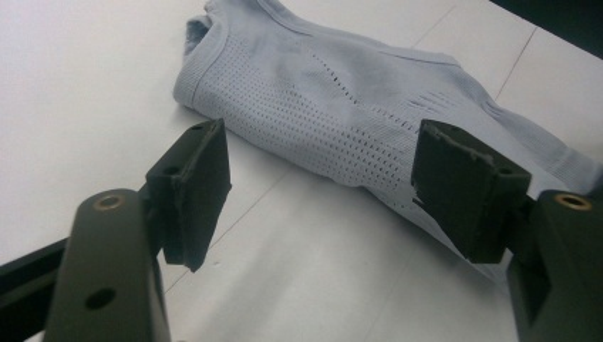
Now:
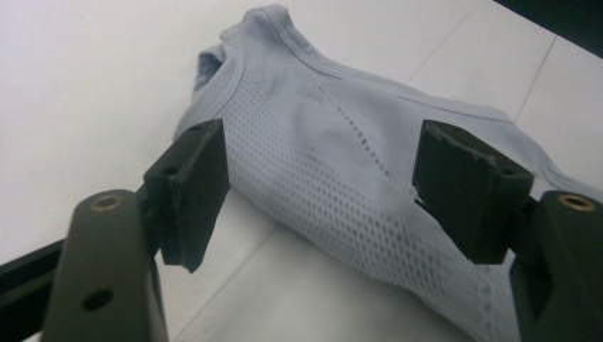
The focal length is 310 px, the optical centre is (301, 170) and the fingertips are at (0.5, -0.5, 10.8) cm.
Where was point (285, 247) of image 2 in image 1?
[294, 186]
